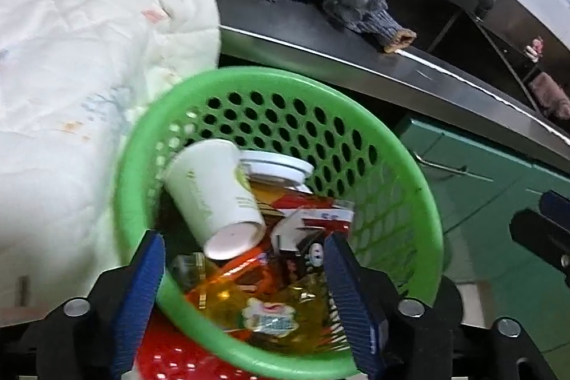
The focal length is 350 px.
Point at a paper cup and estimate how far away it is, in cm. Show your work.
Pixel: (213, 197)
Endpoints: (188, 145), (250, 249)
Size in pixels = sqrt((250 - 188)^2 + (249 - 145)^2) = 121 px
Actual size ≈ 10.1 cm
Distance from the camera = focal length * actual size / size in pixels = 350 * 10.1 / 121 = 29.2 cm
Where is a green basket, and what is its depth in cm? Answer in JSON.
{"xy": [419, 191], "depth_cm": 30.2}
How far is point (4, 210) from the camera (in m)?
0.141
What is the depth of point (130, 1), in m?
0.255
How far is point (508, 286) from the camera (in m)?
0.982
